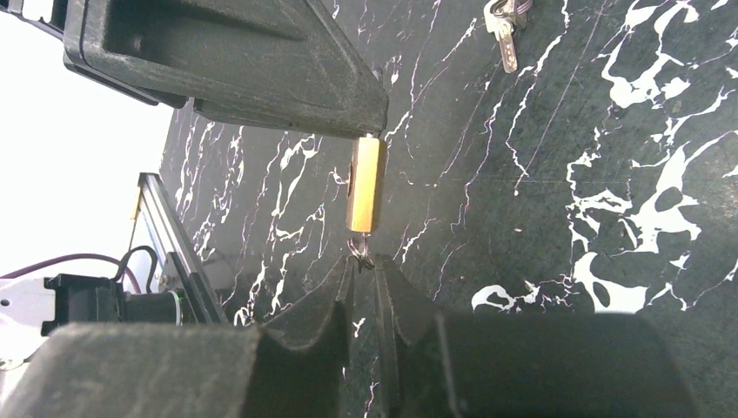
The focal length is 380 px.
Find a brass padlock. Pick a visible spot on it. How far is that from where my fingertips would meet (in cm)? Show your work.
Where the fingertips would meet: at (364, 261), depth ≈ 14.9 cm
Brass padlock: at (370, 147), depth ≈ 12.0 cm
Forward = object depth − fingertip depth = 12.0 − 14.9 = -2.9 cm
Right of the fingertips ≈ 0.2 cm
Down from the fingertips ≈ -4.0 cm
Distance = √(forward² + right² + down²) = √((-2.9)² + 0.2² + (-4.0)²) = 4.9 cm
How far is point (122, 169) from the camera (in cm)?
64.4
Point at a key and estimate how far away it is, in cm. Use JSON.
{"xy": [498, 25], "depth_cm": 18.9}
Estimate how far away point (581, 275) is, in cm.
15.6
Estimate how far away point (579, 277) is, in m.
0.157
